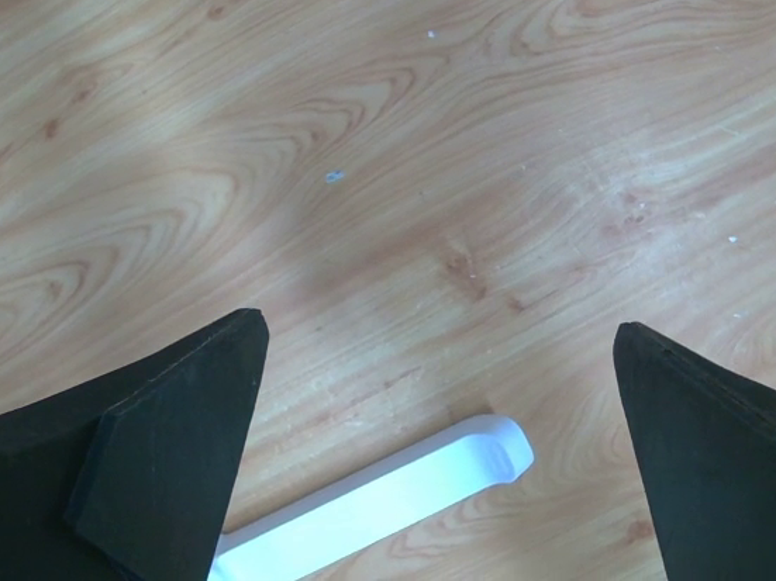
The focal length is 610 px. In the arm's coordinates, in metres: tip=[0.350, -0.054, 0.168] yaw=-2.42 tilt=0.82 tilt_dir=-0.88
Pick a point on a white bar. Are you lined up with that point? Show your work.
White bar: at (475, 455)
Spot straight below the gripper: (428, 268)
Offset right in the image: about 0.023 m
Offset up in the image: about -0.088 m
Image right, in the arm's axes = (cos(yaw), sin(yaw)) = (cos(-2.42), sin(-2.42)) = (-0.751, -0.661)
Image up, in the arm's axes = (-sin(yaw), cos(yaw)) = (0.661, -0.751)
Move = offset right * image right + offset up * image up = 0.023 * (-0.751, -0.661) + (-0.088) * (0.661, -0.751) = (-0.075, 0.051) m
Target = tip + move = (0.350, -0.054) + (-0.075, 0.051) = (0.275, -0.003) m
Length of the move = sqrt((-0.075)^2 + 0.051^2) = 0.091 m
Lined up (within 0.02 m)? 0.091 >= 0.02, so no
